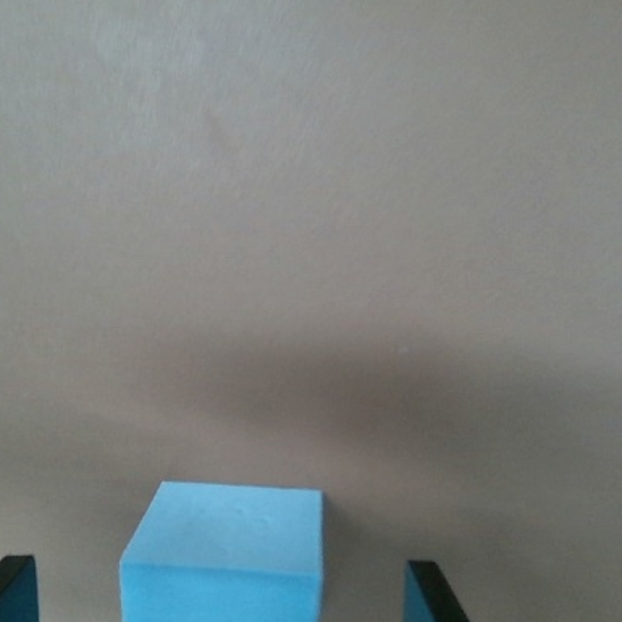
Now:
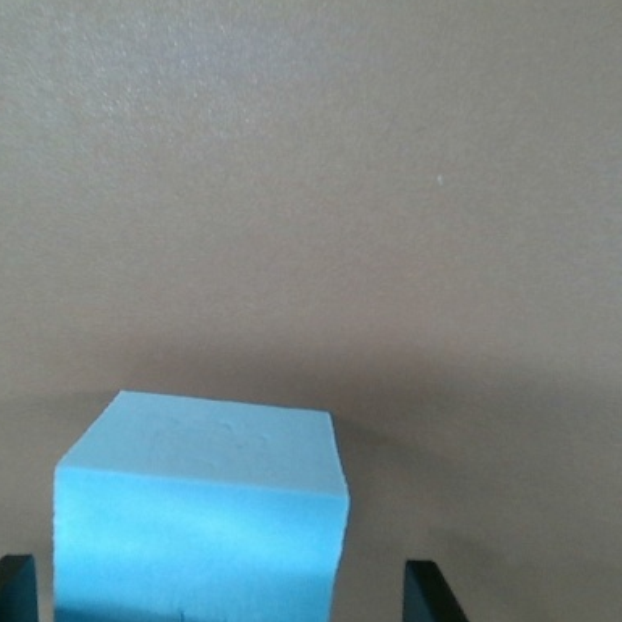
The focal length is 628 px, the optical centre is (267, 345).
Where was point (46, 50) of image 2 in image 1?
[110, 255]
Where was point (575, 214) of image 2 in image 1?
[510, 376]
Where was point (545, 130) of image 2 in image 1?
[485, 315]
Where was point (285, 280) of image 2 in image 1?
[286, 422]
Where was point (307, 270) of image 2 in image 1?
[303, 415]
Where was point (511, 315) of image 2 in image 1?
[460, 451]
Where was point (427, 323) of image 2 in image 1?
[395, 456]
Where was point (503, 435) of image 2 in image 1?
[455, 539]
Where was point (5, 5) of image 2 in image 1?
[81, 223]
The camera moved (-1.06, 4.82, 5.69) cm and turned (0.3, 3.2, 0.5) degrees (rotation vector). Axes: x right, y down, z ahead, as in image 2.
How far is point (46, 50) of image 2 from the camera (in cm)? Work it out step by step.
Match in image 1: (110, 255)
Lens distortion: small
Corrected for the turn = (110, 255) rotated by (-0.3, -3.2, -0.5) degrees = (72, 259)
Parallax in y = 259 - 50 = 209 px
Pixels from centre = 259 - 345 = -86 px
Depth = (focal length * move down - pixels from centre * move ahead) / parallax = (628 * 4.82 - (-86) * 5.69) / 209 = (3026.96 - (-489.34)) / 209 = 3516.3 / 209 = 16.8 cm
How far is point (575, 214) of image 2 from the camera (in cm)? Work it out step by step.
Match in image 1: (510, 376)
Lens distortion: small
Corrected for the turn = (510, 376) rotated by (-0.3, -3.2, -0.5) degrees = (471, 377)
Parallax in y = 377 - 214 = 163 px
Pixels from centre = 377 - 345 = 32 px
Depth = (focal length * move down - pixels from centre * move ahead) / parallax = (628 * 4.82 - 32 * 5.69) / 163 = (3026.96 - 182.08) / 163 = 2844.88 / 163 = 17.5 cm
